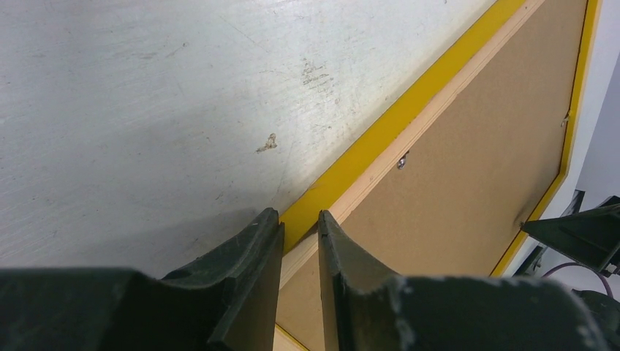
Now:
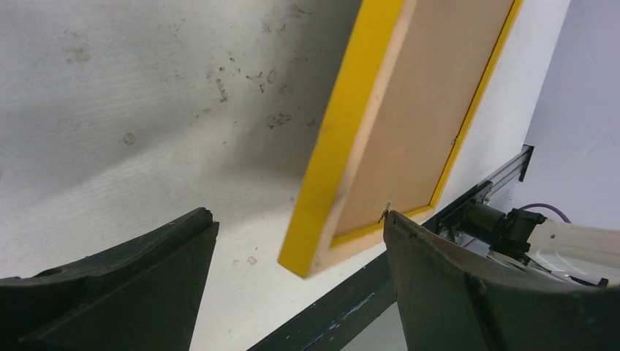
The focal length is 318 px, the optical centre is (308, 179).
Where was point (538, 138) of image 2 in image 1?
[590, 184]
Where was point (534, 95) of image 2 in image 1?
[584, 153]
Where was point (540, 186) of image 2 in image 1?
hidden
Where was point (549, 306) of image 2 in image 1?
on the gripper
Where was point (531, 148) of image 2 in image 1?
[582, 193]
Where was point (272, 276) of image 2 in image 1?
out of view
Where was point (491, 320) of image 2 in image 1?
on the gripper
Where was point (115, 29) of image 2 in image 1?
out of view
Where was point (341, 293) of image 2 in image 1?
out of view
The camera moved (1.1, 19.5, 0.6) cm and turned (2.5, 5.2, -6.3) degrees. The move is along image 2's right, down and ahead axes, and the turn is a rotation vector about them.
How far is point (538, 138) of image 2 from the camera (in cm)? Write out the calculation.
Same point in image 1: (590, 184)
Lens distortion: small
Without the rotation = (590, 184) rotated by (-2.5, -5.2, 6.3) degrees = (540, 224)
Disparity in y = 224 − 138 = 86 px
Pixels from centre = 224 − 179 = 45 px
Depth = (focal length × move down − pixels from centre × move ahead) ÷ disparity = (318 × 19.5 − 45 × 0.6) ÷ 86 = (6201 − 27) ÷ 86 = 6174 ÷ 86 = 71.8 cm
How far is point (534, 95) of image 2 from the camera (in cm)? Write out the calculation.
Same point in image 1: (584, 153)
Lens distortion: small
Without the rotation = (584, 153) rotated by (-2.5, -5.2, 6.3) degrees = (537, 195)
Disparity in y = 195 − 95 = 100 px
Pixels from centre = 195 − 179 = 16 px
Depth = (focal length × move down − pixels from centre × move ahead) ÷ disparity = (318 × 19.5 − 16 × 0.6) ÷ 100 = (6201 − 9.6) ÷ 100 = 6191.4 ÷ 100 = 61.9 cm
